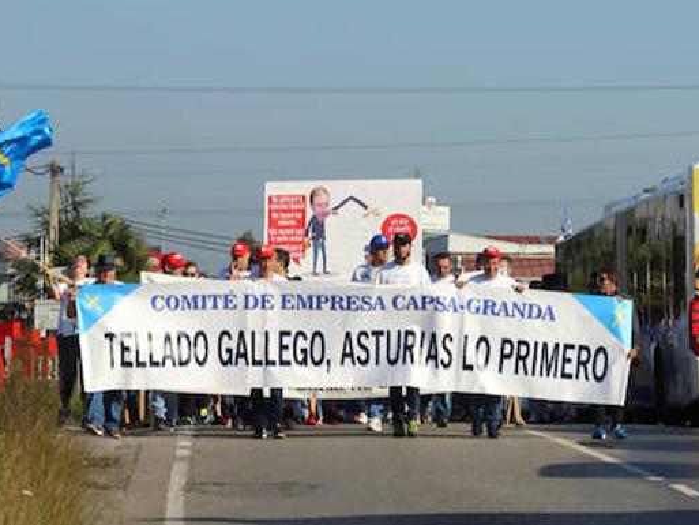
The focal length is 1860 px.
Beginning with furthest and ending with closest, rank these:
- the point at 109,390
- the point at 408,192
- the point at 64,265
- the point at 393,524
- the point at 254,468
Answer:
1. the point at 64,265
2. the point at 408,192
3. the point at 109,390
4. the point at 254,468
5. the point at 393,524

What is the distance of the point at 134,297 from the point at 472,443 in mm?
3573

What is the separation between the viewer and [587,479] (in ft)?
45.0

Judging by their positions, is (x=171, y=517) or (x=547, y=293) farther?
(x=547, y=293)

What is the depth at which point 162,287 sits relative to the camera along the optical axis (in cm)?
1788

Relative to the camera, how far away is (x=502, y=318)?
1800 cm

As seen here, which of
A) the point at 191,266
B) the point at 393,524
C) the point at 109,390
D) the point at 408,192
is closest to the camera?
the point at 393,524

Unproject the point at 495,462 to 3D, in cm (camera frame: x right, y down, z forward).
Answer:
(117, 161, 1493)

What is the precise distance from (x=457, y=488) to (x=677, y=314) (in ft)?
30.6

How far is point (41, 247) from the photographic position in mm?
59307

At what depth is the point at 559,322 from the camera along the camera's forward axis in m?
18.1

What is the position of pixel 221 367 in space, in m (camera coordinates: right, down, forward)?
(-1.22, 1.00, 17.75)

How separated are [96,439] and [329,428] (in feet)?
9.70

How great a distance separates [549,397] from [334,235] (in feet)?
36.8

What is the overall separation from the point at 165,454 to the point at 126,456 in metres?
0.33

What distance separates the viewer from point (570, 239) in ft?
110

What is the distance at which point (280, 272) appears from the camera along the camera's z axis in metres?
19.0

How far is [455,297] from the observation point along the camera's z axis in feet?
58.6

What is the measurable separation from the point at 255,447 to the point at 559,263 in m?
20.1

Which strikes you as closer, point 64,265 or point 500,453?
point 500,453

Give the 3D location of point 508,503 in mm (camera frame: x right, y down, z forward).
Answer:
(1041, 1574, 12130)

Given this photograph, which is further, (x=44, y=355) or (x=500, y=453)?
(x=44, y=355)

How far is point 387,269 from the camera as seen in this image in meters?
17.9
